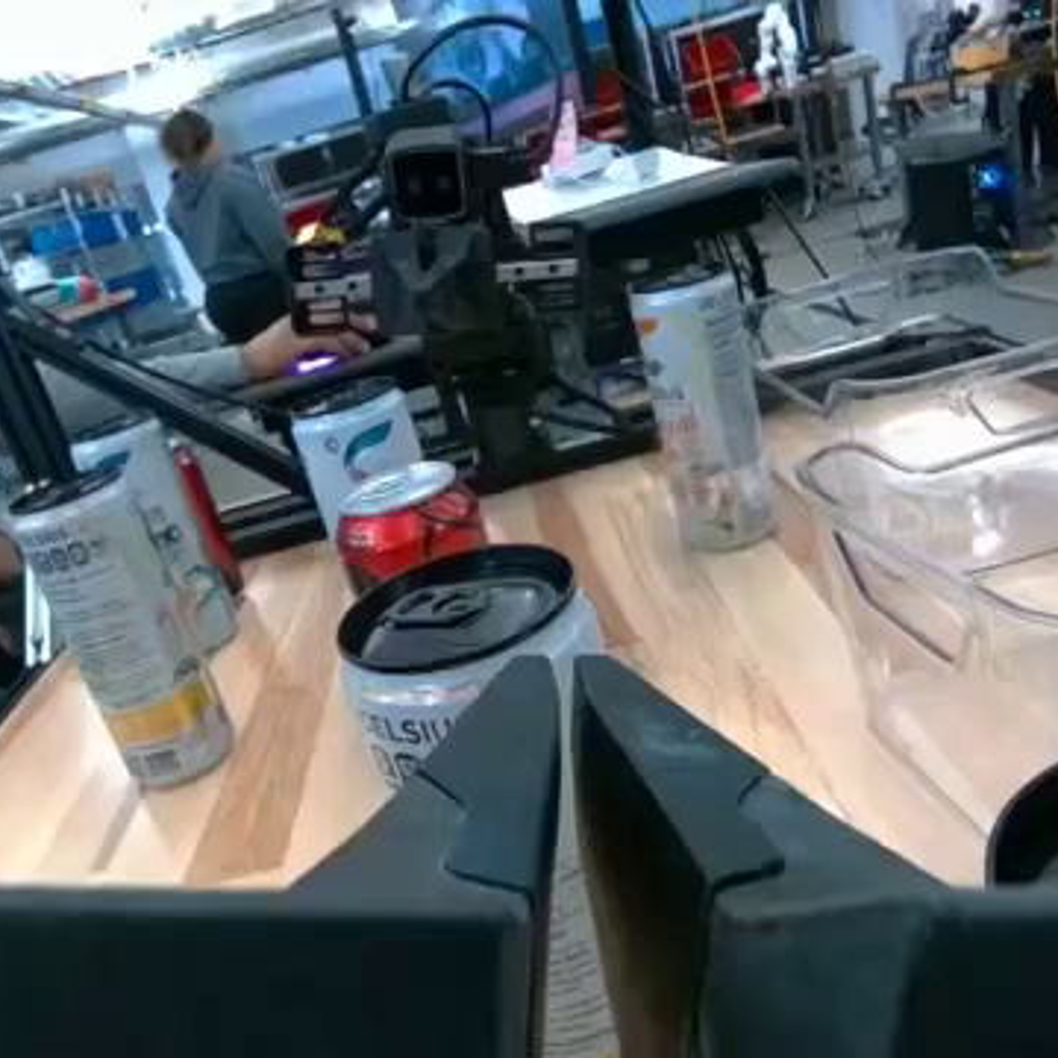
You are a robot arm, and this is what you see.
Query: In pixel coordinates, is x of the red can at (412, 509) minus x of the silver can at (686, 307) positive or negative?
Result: negative
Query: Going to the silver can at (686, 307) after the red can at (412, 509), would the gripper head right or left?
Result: right
